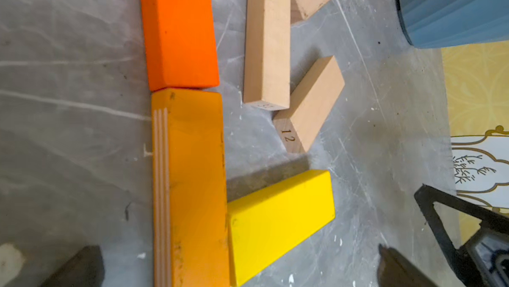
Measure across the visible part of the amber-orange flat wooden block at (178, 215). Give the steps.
True span: about 3.1 cm
Opposite edges: (153, 216), (226, 215)
Apparent span = sqrt((226 - 153)^2 + (216 - 215)^2) = 73 px
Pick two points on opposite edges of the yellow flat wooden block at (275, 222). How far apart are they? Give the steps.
True span: about 3.6 cm
Opposite edges: (254, 192), (293, 247)
Apparent span = sqrt((293 - 254)^2 + (247 - 192)^2) = 67 px
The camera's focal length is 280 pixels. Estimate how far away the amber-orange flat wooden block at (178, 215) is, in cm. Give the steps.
Distance from the camera = focal length * true span / apparent span = 280 * 3.1 / 73 = 11.9 cm
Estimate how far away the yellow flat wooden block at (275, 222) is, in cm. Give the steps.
Distance from the camera = focal length * true span / apparent span = 280 * 3.6 / 67 = 15.0 cm
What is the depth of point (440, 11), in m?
0.348
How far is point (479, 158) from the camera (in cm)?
55.5
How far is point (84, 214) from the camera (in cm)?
9.8
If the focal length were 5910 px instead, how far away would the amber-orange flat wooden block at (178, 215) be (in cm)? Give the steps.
Distance from the camera = focal length * true span / apparent span = 5910 * 3.1 / 73 = 251.0 cm
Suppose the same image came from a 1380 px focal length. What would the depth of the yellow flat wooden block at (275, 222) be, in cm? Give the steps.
Distance from the camera = focal length * true span / apparent span = 1380 * 3.6 / 67 = 74.1 cm
